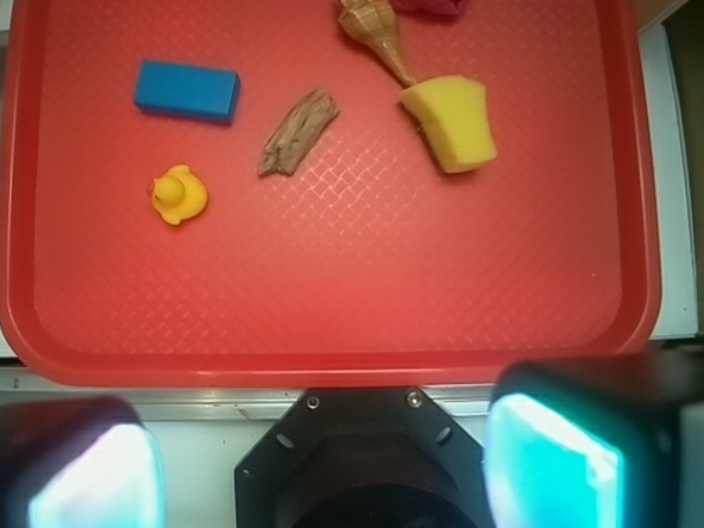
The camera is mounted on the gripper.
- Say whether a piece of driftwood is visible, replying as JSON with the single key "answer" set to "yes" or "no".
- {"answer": "yes"}
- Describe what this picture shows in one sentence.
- A red tray seen from above holds a blue block, a yellow toy duck, a piece of driftwood, a spiral shell, a yellow sponge-like piece and a partly visible pink object, with parts of a black gripper at the bottom of the view.
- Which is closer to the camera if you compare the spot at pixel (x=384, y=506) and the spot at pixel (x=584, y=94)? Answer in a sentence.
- The spot at pixel (x=384, y=506) is in front.
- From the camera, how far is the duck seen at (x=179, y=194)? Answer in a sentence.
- It's about 26.1cm away.
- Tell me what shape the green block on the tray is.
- Rectangular, but it's blue, not green.
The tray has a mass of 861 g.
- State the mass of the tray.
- The tray has a mass of 861 g.
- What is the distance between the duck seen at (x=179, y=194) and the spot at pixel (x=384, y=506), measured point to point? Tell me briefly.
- Roughly 19.5cm in a straight line.
